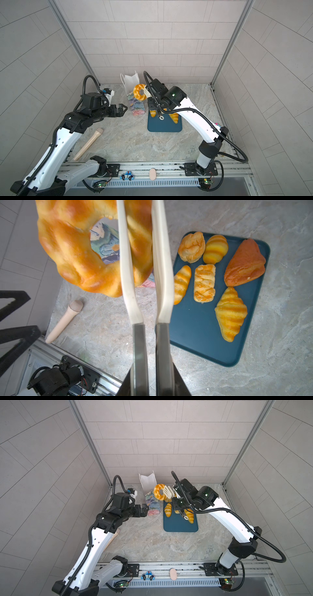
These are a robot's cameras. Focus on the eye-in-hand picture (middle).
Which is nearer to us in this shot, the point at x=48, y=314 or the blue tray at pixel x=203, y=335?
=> The blue tray at pixel x=203, y=335
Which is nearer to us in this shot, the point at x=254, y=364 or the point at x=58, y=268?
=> The point at x=58, y=268
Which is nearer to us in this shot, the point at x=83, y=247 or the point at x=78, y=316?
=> The point at x=83, y=247
